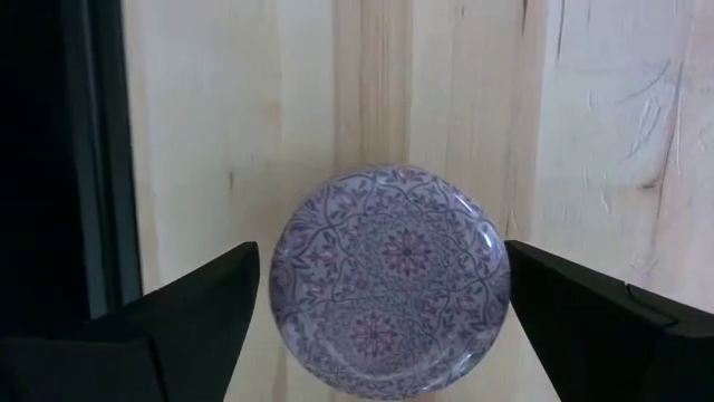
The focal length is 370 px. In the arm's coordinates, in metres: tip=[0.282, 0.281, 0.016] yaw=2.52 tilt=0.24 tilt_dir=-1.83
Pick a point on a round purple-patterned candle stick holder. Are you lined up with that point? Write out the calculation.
Round purple-patterned candle stick holder: pixel (384, 278)
Where the gripper would land: (391, 261)
Gap right in the image ≈ -0.002 m
Gap up in the image ≈ 0.001 m
Image right, in the arm's axes = (cos(yaw), sin(yaw)) = (cos(2.52), sin(2.52)) = (-0.813, 0.582)
Image up, in the arm's axes = (-sin(yaw), cos(yaw)) = (-0.582, -0.813)
Move = gap right × image right + gap up × image up = -0.002 × (-0.813, 0.582) + 0.001 × (-0.582, -0.813) = (0.001, -0.002) m
New position = tip + move = (0.282, 0.281) + (0.001, -0.002) = (0.283, 0.279) m
Length of the move = √(0.001² + (-0.002)²) = 0.002 m
Lined up (within 0.02 m)? 0.002 < 0.02, so yes
